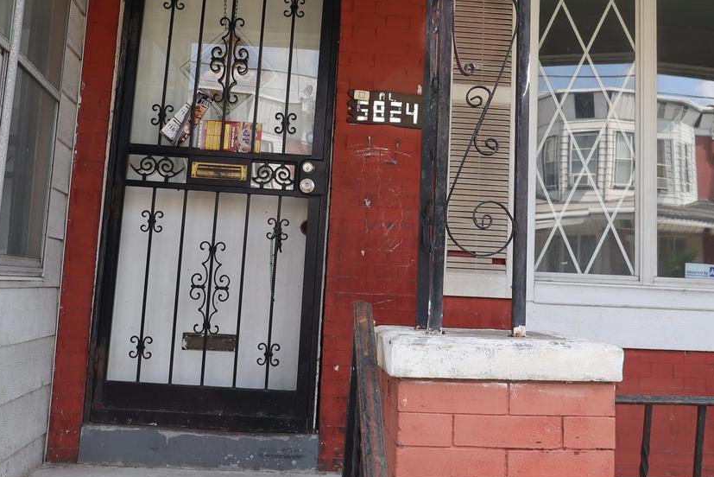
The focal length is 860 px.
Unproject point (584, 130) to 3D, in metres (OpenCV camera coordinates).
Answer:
(1.30, -0.62, 4.90)

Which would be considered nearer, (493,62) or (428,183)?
(428,183)

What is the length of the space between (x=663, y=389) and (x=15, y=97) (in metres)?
3.57

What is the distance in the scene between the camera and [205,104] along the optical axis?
15.3 ft

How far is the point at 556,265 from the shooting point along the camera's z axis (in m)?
4.84

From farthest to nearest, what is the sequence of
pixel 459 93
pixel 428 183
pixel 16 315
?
pixel 459 93, pixel 16 315, pixel 428 183

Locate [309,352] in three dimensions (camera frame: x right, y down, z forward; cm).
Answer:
(-25, 58, 465)

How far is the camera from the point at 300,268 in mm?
4713

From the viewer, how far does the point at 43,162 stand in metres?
3.98

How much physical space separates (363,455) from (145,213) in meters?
3.16

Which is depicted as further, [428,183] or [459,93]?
[459,93]

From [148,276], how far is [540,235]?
2153 millimetres

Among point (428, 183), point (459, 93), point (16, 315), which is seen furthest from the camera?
point (459, 93)

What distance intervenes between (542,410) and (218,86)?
3.11 m

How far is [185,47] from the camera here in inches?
184

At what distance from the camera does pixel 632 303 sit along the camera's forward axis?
15.6 feet

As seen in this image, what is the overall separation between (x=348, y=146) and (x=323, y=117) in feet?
0.73

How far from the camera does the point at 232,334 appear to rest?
15.4 ft

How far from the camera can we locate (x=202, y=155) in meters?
4.60

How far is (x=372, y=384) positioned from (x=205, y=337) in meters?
2.96

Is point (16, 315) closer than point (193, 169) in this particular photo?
Yes

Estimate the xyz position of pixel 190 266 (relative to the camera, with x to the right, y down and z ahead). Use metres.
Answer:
(-0.89, 0.14, 4.67)

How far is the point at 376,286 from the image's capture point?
4573mm
